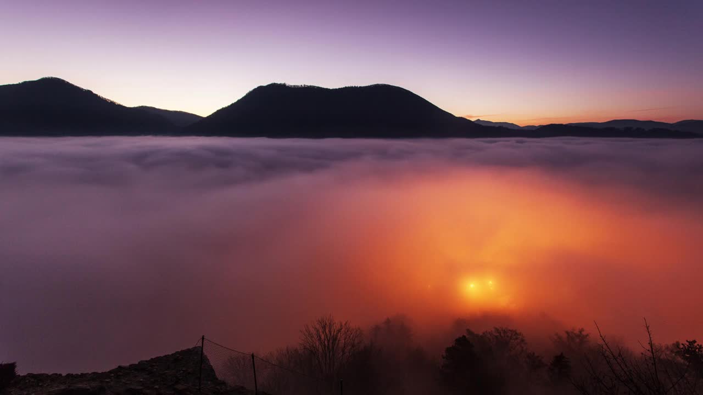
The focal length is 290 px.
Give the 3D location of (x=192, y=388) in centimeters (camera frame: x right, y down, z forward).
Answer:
(-858, 1033, 1584)

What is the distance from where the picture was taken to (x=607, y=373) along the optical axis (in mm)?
48438

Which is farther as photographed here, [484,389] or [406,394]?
[406,394]

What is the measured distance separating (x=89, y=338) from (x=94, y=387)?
93.8 m

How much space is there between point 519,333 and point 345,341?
44754 mm

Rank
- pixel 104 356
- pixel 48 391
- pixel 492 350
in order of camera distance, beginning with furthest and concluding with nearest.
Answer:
pixel 104 356 > pixel 492 350 > pixel 48 391

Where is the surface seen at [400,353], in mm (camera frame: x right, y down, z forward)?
(11416, 36288, 68188)

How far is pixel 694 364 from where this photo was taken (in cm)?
3797

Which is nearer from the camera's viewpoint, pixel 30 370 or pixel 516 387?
pixel 516 387

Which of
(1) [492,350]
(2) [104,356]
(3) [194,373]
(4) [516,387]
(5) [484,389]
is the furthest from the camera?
(2) [104,356]

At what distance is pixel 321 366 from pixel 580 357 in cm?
5905

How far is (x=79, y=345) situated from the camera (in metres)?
76.9

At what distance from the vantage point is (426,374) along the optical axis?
195ft

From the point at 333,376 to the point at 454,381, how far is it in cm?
1693

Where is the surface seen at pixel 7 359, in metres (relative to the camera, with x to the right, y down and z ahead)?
(-76.78, 36.15, 65.62)

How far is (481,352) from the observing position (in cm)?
5669

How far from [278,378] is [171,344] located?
53269mm

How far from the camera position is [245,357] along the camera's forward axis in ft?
153

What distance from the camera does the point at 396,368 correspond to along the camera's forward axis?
60656 millimetres

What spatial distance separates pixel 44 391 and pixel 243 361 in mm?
32566

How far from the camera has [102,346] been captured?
77.1 m

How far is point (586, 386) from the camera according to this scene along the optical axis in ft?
142
